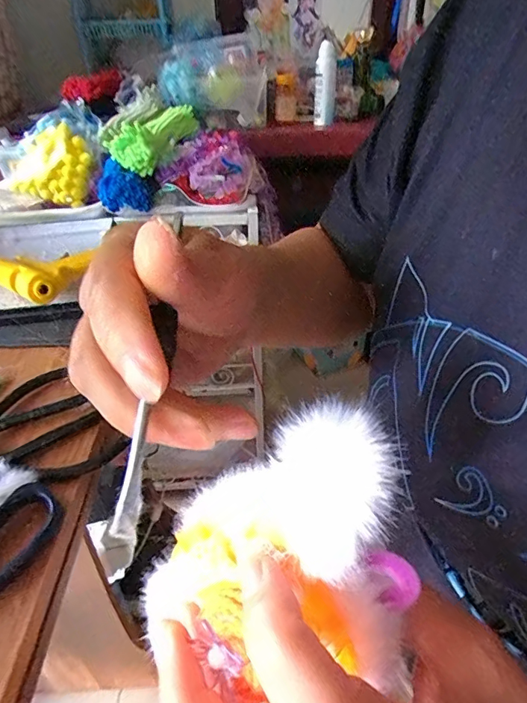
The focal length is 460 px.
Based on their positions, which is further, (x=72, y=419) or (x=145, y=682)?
(x=145, y=682)

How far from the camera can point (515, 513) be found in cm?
19.8

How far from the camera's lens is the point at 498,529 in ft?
0.675

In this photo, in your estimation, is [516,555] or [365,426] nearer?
[365,426]

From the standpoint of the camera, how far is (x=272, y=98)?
1005 millimetres

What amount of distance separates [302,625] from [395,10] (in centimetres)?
149.6

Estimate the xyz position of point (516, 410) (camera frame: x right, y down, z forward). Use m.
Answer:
(0.107, 0.025, 0.193)

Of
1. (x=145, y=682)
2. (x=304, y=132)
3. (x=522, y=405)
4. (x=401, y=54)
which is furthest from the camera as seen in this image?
(x=401, y=54)

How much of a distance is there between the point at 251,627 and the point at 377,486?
5.0 cm

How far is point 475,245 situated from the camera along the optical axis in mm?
212

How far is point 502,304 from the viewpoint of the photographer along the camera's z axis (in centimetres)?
19.9

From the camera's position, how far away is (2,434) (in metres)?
0.319

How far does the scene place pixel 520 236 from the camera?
191 mm

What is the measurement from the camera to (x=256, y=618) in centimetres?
12.1

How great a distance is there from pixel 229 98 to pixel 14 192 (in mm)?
498

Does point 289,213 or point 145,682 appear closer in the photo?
point 145,682

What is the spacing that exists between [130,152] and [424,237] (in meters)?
0.579

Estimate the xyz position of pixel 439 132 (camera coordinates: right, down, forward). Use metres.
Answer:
(0.091, -0.114, 0.236)

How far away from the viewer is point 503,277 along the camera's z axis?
19.9 cm

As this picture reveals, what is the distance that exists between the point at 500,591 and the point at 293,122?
3.438ft

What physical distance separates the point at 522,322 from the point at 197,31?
1332 mm

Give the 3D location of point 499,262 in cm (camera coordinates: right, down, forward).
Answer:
(10.4, -3.9, 20.1)

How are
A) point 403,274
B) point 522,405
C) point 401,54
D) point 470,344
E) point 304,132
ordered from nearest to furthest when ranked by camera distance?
point 522,405, point 470,344, point 403,274, point 304,132, point 401,54
